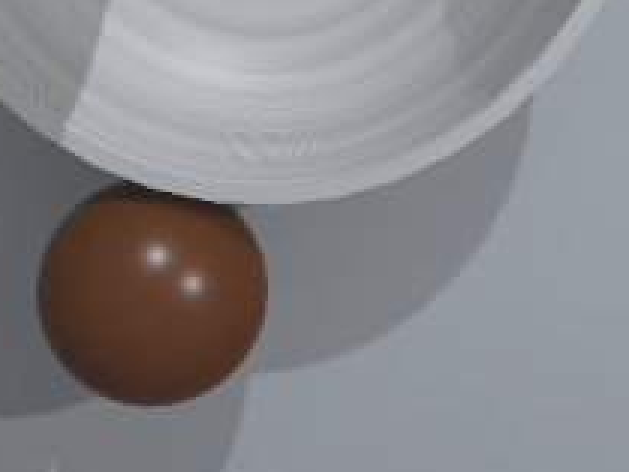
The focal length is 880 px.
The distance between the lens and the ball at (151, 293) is 5.3 in.
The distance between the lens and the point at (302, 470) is 7.5 in.
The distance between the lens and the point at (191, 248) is 5.4 in.
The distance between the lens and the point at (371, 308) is 7.0 in.
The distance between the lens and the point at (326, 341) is 7.1 in.
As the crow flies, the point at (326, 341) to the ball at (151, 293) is 2.2 in.
